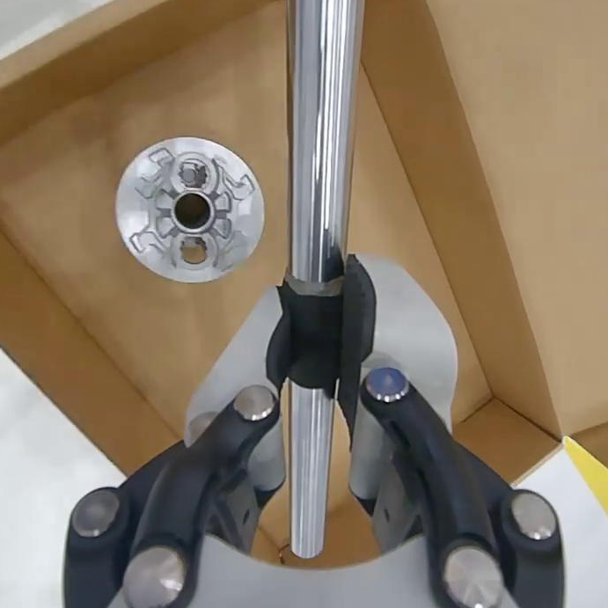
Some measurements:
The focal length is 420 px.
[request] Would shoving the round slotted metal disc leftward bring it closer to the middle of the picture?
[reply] no
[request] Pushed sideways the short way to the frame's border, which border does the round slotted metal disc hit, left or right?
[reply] left
